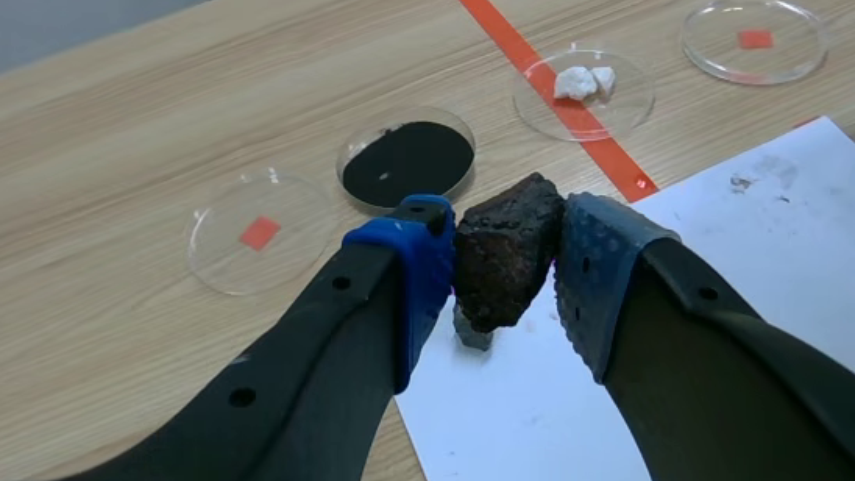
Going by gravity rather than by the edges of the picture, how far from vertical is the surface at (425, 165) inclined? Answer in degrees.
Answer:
88
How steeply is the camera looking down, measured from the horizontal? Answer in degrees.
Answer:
53
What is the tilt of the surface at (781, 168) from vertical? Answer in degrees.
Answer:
89
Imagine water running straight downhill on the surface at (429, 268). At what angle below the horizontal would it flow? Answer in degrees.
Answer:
87
